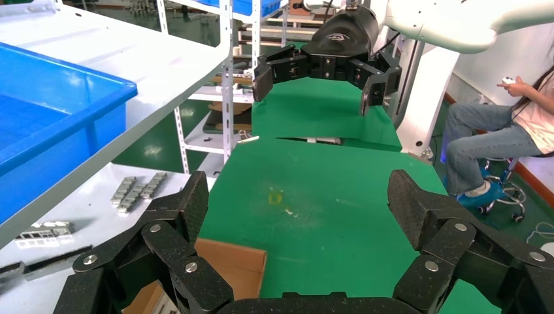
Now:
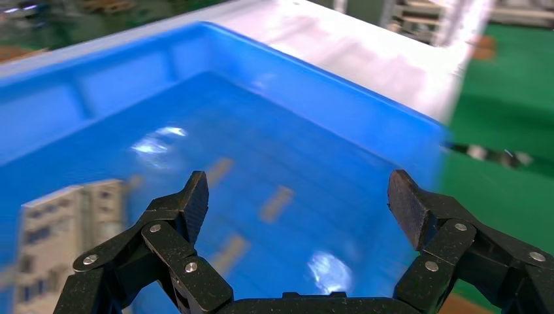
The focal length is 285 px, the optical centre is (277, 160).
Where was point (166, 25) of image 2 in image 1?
out of view
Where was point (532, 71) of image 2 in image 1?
hidden
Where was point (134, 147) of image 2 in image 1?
out of view
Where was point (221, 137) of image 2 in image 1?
out of view
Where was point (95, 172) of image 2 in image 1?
out of view
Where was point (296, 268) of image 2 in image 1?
out of view
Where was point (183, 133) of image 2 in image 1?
out of view
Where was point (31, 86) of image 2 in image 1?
out of view
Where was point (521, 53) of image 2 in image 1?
hidden
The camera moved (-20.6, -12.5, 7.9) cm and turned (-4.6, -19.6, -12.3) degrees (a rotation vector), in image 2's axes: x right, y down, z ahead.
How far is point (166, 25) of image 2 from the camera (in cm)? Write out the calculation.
Match in image 1: out of view, so can't triangulate
Estimated depth ≈ 52.5 cm
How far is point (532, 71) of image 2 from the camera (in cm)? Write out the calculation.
Match in image 1: hidden, so can't triangulate
Estimated depth ≈ 153.3 cm
